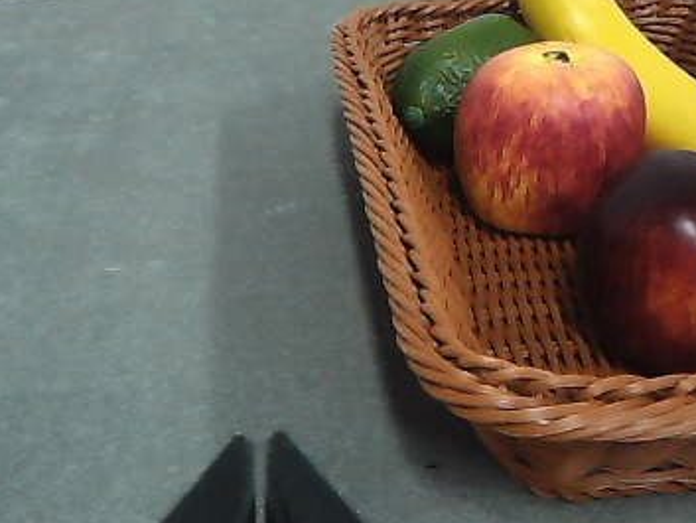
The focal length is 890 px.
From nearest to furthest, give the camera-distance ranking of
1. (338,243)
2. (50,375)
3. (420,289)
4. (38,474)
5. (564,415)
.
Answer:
1. (564,415)
2. (420,289)
3. (38,474)
4. (50,375)
5. (338,243)

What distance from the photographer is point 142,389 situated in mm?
304

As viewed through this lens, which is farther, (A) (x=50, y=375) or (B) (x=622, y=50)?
(B) (x=622, y=50)

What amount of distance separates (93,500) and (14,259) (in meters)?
0.144

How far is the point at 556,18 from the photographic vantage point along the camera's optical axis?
0.404m

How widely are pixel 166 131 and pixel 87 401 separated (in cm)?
20.8

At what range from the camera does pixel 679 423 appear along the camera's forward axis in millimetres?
211

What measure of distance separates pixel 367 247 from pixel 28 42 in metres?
0.347

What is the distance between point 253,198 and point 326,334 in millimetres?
105

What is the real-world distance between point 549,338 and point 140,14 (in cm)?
44.0

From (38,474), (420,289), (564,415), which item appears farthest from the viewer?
(38,474)

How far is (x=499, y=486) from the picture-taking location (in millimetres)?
270

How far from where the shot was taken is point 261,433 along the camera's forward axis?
0.288m

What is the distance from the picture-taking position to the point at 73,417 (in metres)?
0.293

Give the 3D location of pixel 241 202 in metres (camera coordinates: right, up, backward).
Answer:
(-0.049, 0.027, -0.409)

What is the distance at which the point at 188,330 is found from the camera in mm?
331

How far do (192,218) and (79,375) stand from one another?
109mm

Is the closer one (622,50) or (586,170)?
(586,170)

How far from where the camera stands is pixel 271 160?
441 mm

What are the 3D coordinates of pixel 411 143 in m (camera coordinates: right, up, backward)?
(0.028, 0.052, -0.397)

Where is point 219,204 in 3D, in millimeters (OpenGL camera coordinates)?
(-59, 26, -407)

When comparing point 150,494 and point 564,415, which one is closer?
point 564,415

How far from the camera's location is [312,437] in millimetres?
286
